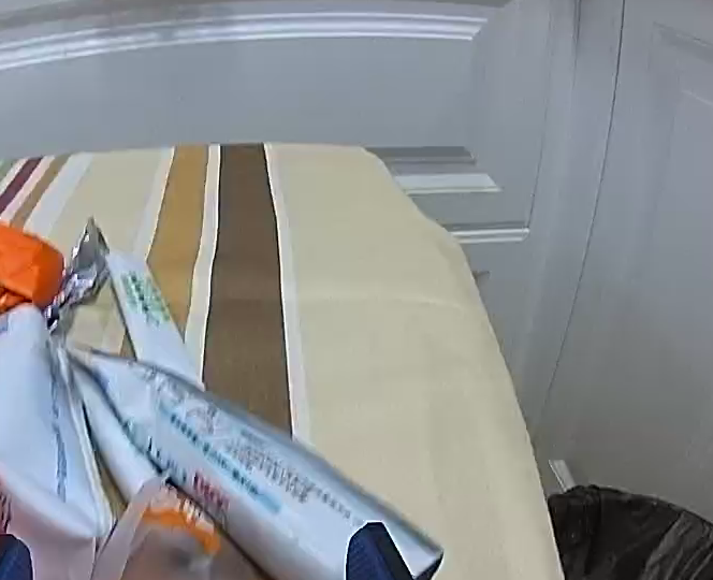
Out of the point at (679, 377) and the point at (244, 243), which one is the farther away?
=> The point at (679, 377)
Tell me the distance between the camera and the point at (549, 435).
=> ~32.2 inches
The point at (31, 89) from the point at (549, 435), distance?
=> ~27.9 inches
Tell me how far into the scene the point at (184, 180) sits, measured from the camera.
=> ~15.2 inches
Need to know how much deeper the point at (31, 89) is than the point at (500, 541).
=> ~13.4 inches
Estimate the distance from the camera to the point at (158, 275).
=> ~11.1 inches
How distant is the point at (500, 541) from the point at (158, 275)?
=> ~7.3 inches
